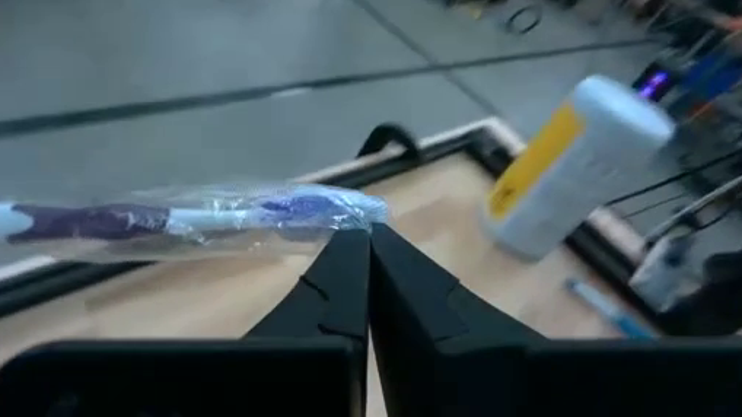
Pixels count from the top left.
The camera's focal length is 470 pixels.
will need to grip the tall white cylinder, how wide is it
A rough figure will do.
4 in
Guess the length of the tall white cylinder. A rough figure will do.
9 in
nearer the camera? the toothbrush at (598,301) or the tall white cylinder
The tall white cylinder
